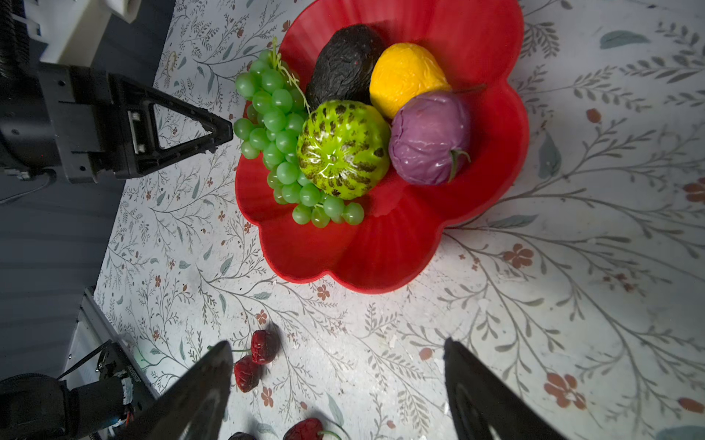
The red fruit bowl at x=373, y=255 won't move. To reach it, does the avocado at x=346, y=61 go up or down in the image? down
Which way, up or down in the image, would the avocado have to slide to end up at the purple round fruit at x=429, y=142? down
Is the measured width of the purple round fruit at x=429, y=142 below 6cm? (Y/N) Y.
